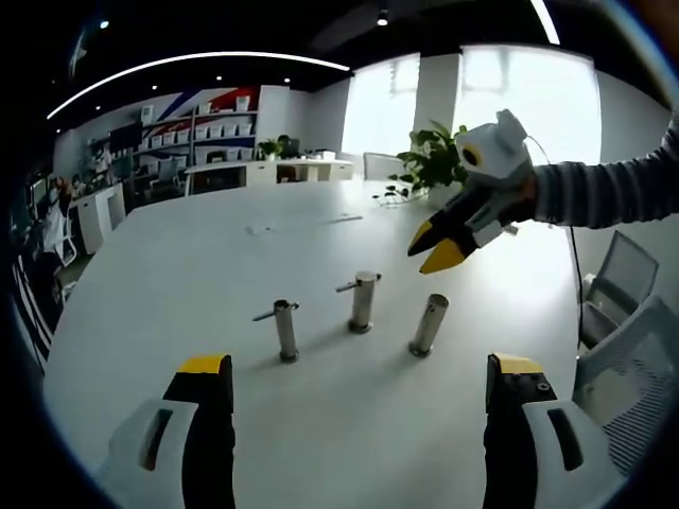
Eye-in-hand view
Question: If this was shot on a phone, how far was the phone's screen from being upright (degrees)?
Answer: 26

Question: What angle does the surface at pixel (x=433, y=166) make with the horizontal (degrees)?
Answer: 66

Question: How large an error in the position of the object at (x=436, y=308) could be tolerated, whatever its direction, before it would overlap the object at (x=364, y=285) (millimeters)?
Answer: 43

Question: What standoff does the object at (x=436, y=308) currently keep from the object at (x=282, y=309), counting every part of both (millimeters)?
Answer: 109

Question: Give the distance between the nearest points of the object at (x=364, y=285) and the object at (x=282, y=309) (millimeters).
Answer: 59

